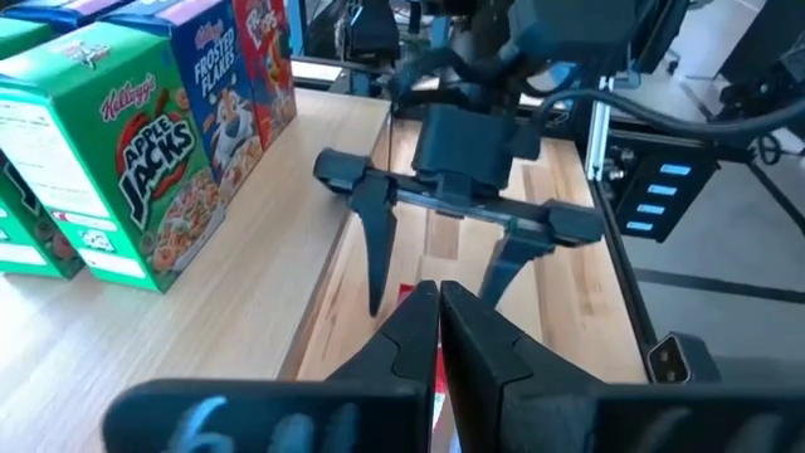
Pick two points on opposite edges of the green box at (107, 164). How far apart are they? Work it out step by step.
Physical size ≈ 12.8 cm
Edge pixels: (65, 36), (149, 289)
Size in pixels = sqrt((149 - 65)^2 + (289 - 36)^2) = 267 px
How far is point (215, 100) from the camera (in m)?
0.254
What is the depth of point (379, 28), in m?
0.588
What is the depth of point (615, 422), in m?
0.036
